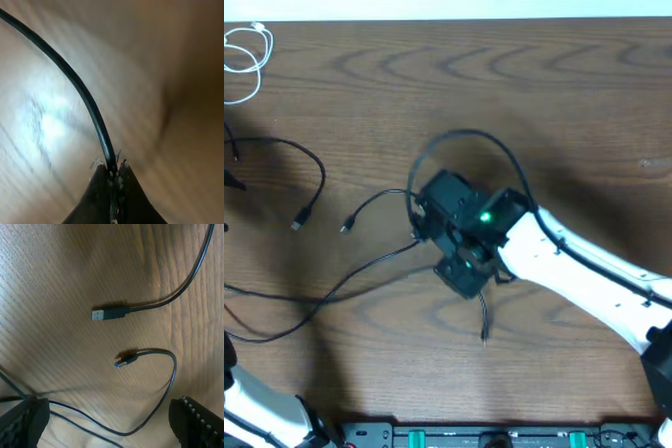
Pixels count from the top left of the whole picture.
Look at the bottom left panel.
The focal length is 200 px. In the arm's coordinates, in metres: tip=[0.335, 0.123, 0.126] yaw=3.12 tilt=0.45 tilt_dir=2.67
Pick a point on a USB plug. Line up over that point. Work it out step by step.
USB plug: pixel (109, 314)
Going straight down, the gripper lands at: (53, 293)
Gap right in the image ≈ 0.056 m
Gap up in the image ≈ -0.033 m
Image right, in the arm's axes = (cos(yaw), sin(yaw)) = (cos(3.12), sin(3.12)) = (-1.000, 0.022)
Image up, in the arm's axes = (-sin(yaw), cos(yaw)) = (-0.022, -1.000)
Move = gap right * image right + gap up * image up = 0.056 * (-1.000, 0.022) + (-0.033) * (-0.022, -1.000) = (-0.055, 0.034) m
Goal = tip + move = (0.335, 0.123) + (-0.055, 0.034) = (0.280, 0.157) m
Distance to move = sqrt((-0.055)^2 + 0.034^2) = 0.065 m
Lined up to begin with (within 0.02 m)? 0.065 >= 0.02, so no
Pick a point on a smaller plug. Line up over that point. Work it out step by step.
Smaller plug: pixel (124, 359)
Going straight down, the gripper lands at: (53, 293)
Gap right in the image ≈ 0.082 m
Gap up in the image ≈ -0.115 m
Image right, in the arm's axes = (cos(yaw), sin(yaw)) = (cos(3.12), sin(3.12)) = (-1.000, 0.022)
Image up, in the arm's axes = (-sin(yaw), cos(yaw)) = (-0.022, -1.000)
Move = gap right * image right + gap up * image up = 0.082 * (-1.000, 0.022) + (-0.115) * (-0.022, -1.000) = (-0.079, 0.117) m
Goal = tip + move = (0.335, 0.123) + (-0.079, 0.117) = (0.256, 0.240) m
Distance to move = sqrt((-0.079)^2 + 0.117^2) = 0.141 m
Lined up to begin with (within 0.02 m)? 0.141 >= 0.02, so no
